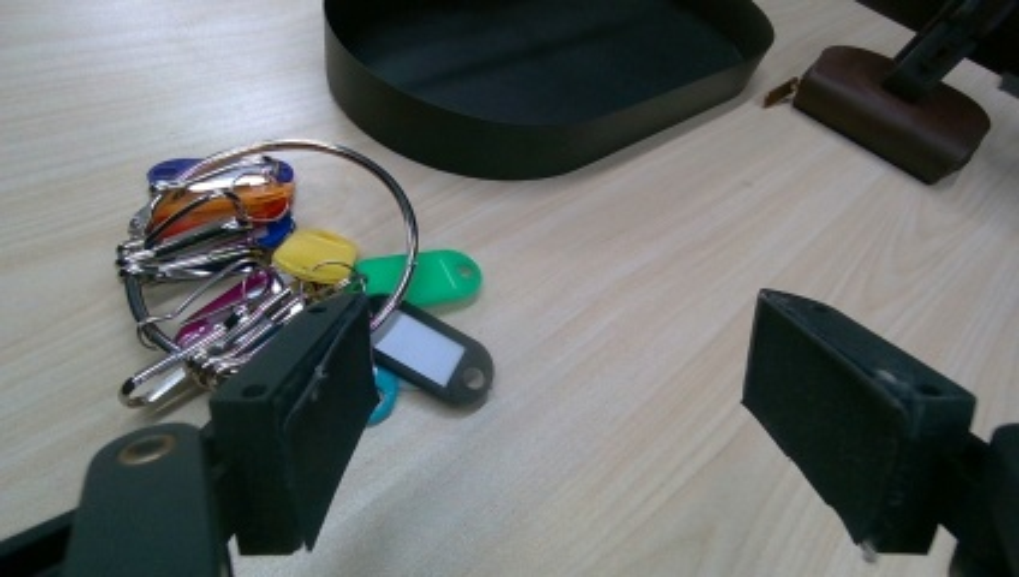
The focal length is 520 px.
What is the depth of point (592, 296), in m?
0.198
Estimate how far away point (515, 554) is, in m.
0.137
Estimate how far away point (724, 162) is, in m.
0.275
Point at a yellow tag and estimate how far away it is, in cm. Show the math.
Pixel: (316, 256)
Edges: (282, 245), (352, 268)
Apparent span = √((352 − 282)² + (268 − 245)²) = 74 px
True span ≈ 2.4 cm
Depth = focal length × true span ÷ apparent span = 520 × 2.4 ÷ 74 = 16.9 cm
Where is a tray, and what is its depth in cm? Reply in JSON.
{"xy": [503, 90], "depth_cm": 26.9}
